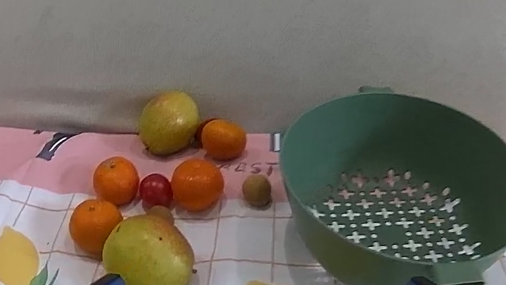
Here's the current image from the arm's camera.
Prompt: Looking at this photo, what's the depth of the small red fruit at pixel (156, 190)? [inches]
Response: Estimated at 14.2 inches.

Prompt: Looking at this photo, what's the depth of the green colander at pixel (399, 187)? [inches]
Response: Estimated at 15.2 inches.

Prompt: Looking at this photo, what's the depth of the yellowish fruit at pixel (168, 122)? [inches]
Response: Estimated at 16.2 inches.

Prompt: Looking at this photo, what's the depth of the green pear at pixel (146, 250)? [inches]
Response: Estimated at 11.0 inches.

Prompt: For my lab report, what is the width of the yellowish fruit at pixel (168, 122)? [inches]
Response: Best guess: 2.4 inches.

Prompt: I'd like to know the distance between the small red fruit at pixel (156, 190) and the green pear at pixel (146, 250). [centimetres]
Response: Looks like 9.2 centimetres.

